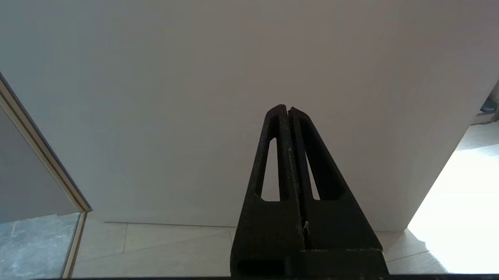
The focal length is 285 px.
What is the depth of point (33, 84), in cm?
55.7
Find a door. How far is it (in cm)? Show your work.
Position in the image: (199, 74)
Edge pixels: (19, 98), (484, 98)
Size in the image = 484 - 19 = 465 px
Real size ≈ 93.4 cm
Depth = focal length * real size / size in the image = 285 * 93.4 / 465 = 57.2 cm
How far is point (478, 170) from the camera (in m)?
1.05
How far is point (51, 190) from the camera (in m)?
0.81
